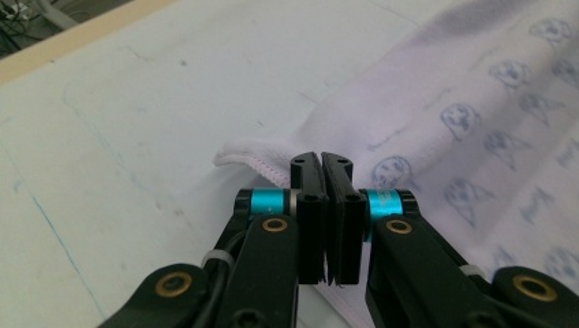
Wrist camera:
depth to the point at (436, 181) - 18.6 cm
farther from camera (the point at (15, 74) vs the point at (26, 26)) - the point at (26, 26)
depth reading for the point at (512, 153) - 19.8 cm
the point at (526, 194) or the point at (62, 146) farther away - the point at (62, 146)
lens-to-point at (60, 41) distance - 28.8 cm
